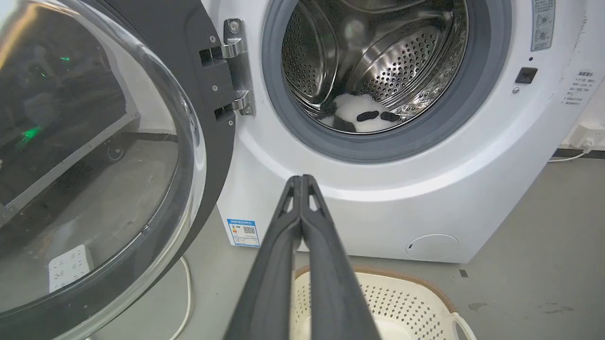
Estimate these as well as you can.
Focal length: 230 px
Query: How far does the camera sit from the point at (x=278, y=13)? Roughly is fine.
Result: In camera coordinates, the point at (x=278, y=13) has a depth of 30 centimetres.
Query: please estimate depth for the point at (x=406, y=25)
Roughly is fine.
Result: The point at (x=406, y=25) lies at roughly 60 centimetres from the camera.
Query: Distance of the point at (x=263, y=215) from the lens? Roughly is fine.
Result: Looking through the camera, the point at (x=263, y=215) is about 52 centimetres away.
Query: what is distance of the point at (x=363, y=263) to the camera
Roughly is fine.
Result: The point at (x=363, y=263) has a depth from the camera of 58 centimetres.
Query: Less than 60 centimetres between the lens and the point at (x=115, y=262)?
Result: Yep.
